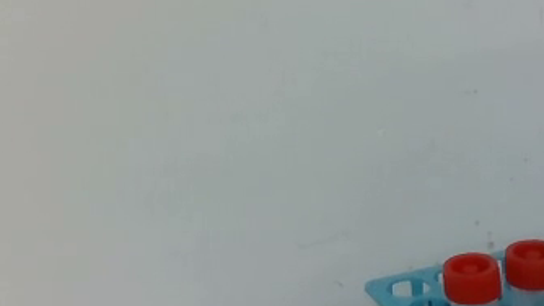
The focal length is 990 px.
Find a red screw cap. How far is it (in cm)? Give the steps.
Location: (469, 274)
Opposite edges: (443, 278), (500, 278)
Apparent span = 500 - 443 = 57 px
Actual span: about 2.9 cm
Distance = focal length * actual span / apparent span = 990 * 2.9 / 57 = 50.4 cm
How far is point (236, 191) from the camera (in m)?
0.64
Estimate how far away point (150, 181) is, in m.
0.62
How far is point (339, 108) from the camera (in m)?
0.64
